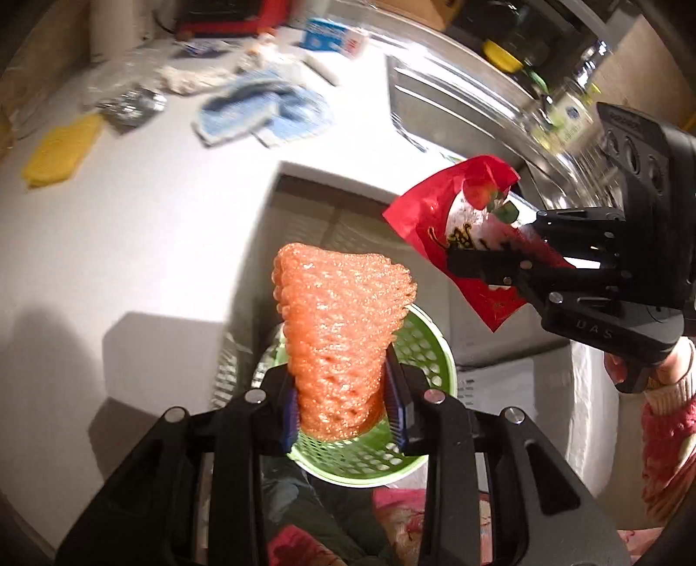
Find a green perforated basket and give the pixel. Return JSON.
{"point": [429, 353]}
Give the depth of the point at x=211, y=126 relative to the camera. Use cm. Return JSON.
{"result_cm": 20.4}
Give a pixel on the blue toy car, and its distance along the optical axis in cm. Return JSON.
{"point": null, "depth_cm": null}
